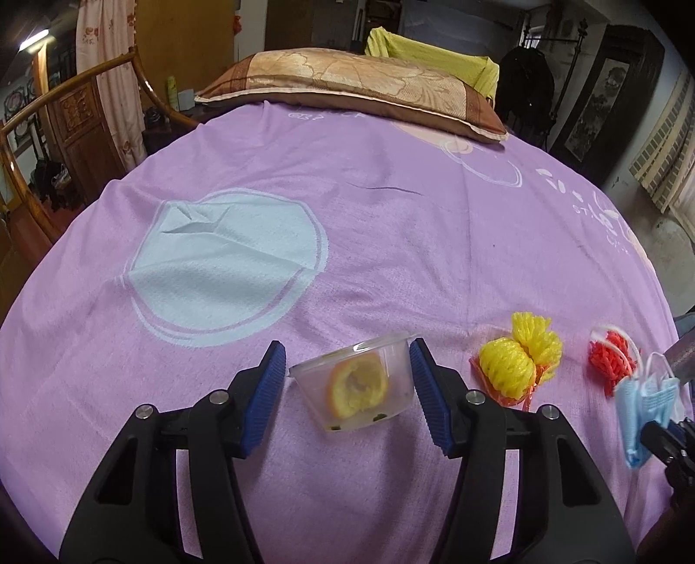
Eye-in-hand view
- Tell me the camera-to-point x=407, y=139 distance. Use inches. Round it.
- Close to 14 in.
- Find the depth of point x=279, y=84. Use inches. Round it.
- Estimated at 14 in.
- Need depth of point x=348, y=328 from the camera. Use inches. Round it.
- Somewhere near 6 in.
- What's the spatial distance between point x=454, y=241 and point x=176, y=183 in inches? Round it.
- Roughly 11 in in a straight line.
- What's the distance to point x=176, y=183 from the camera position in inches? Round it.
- Around 8 in.
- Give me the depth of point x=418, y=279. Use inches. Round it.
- Point x=418, y=279 sits about 7 in away.
